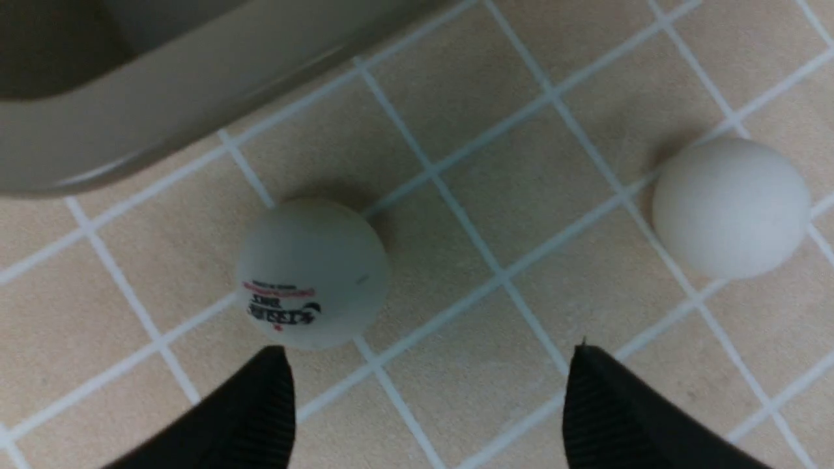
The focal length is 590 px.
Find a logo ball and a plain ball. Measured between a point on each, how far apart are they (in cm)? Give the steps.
Logo ball: at (313, 273), depth ≈ 13.9 cm
Plain ball: at (730, 208), depth ≈ 16.1 cm
Difference across the image ≈ 11.1 cm
Depth difference = 16.1 − 13.9 = 2.2 cm
Distance = √(difference across the image² + depth difference²) = √(11.1² + 2.2²) = 11.3 cm
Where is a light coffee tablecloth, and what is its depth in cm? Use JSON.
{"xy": [521, 196], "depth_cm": 18.9}
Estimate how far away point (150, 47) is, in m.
0.181
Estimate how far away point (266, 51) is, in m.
0.095
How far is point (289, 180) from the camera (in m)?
0.182
